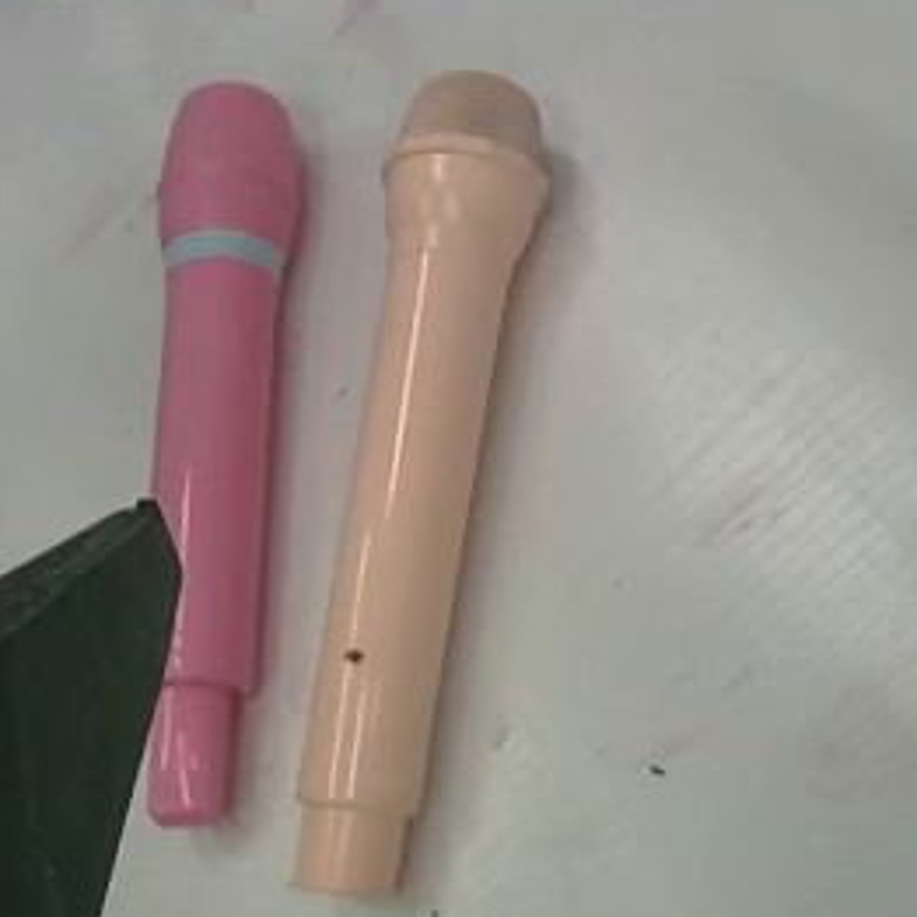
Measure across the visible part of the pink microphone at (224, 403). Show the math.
Real size: about 23.0 cm
Endpoints: (214, 821), (232, 87)
Size in the image = sqrt((232 - 214)^2 + (821 - 87)^2) = 734 px
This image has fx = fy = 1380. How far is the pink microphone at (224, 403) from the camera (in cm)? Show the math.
Depth = focal length * real size / size in the image = 1380 * 23.0 / 734 = 43.2 cm
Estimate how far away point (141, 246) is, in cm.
49.7
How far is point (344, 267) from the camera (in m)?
0.454
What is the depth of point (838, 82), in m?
0.412
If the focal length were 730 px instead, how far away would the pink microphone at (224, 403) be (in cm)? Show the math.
Depth = focal length * real size / size in the image = 730 * 23.0 / 734 = 22.9 cm
